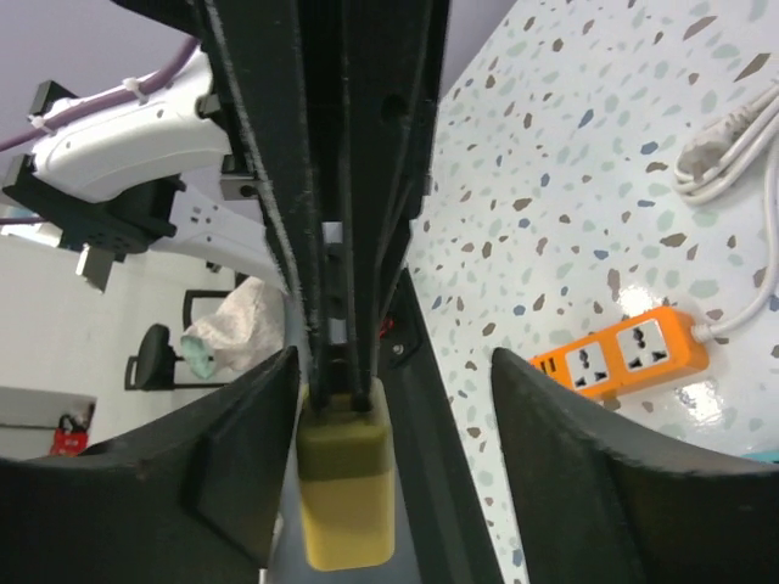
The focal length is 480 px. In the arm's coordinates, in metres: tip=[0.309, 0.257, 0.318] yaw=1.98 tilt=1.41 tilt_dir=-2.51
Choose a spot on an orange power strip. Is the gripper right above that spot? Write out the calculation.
Orange power strip: pixel (650, 349)
Where the gripper would land: (394, 356)
Gap right in the image ≈ -0.044 m (measured in the arm's xy plane; from this camera angle, the point appears right of the landing spot)
Gap up in the image ≈ 0.068 m
Image right, in the arm's axes = (cos(yaw), sin(yaw)) = (cos(1.98), sin(1.98)) = (-0.398, 0.917)
Image up, in the arm's axes = (-sin(yaw), cos(yaw)) = (-0.917, -0.398)
Move = gap right × image right + gap up × image up = -0.044 × (-0.398, 0.917) + 0.068 × (-0.917, -0.398) = (-0.045, -0.067) m
New position = tip + move = (0.309, 0.257) + (-0.045, -0.067) = (0.264, 0.190) m
Length of the move = √((-0.045)² + (-0.067)²) = 0.081 m
Lined up (within 0.02 m)? 0.081 ≥ 0.02, so no
